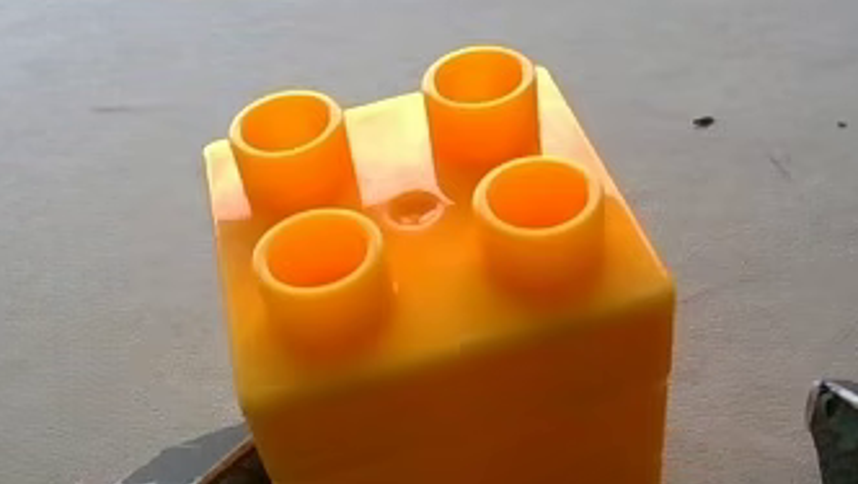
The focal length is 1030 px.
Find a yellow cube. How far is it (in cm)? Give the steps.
Pixel: (445, 280)
Edges: (238, 395), (670, 279)
Apparent span = √((670 − 238)² + (395 − 279)²) = 447 px
Real span ≈ 3.3 cm
Distance = focal length × real span / apparent span = 1030 × 3.3 / 447 = 7.6 cm
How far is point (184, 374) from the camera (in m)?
0.125
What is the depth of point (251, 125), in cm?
9.2
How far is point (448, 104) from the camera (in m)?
0.089
